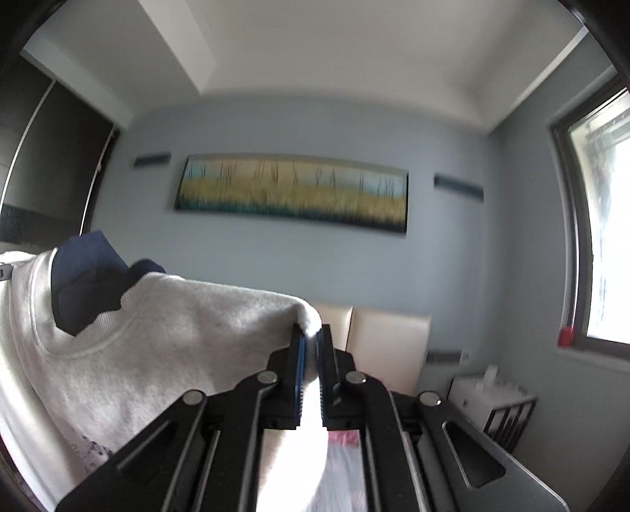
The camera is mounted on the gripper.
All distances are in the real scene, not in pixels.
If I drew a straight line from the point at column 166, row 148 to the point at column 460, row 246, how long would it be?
2.10 metres
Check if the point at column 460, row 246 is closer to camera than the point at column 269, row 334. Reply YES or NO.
NO
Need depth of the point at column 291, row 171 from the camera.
1.31 metres
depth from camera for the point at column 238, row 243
1.30 metres
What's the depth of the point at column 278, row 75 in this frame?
1.33 metres
